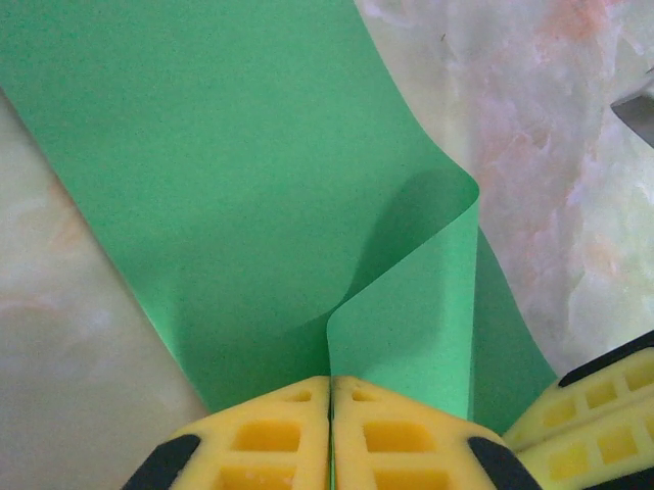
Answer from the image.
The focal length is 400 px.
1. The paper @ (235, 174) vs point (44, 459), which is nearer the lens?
Point (44, 459)
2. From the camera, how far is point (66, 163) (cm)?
8.0 centimeters
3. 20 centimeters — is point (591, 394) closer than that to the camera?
Yes
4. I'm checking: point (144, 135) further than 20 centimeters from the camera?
No
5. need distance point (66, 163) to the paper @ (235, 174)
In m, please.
0.034 meters
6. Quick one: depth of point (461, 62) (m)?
0.148 meters
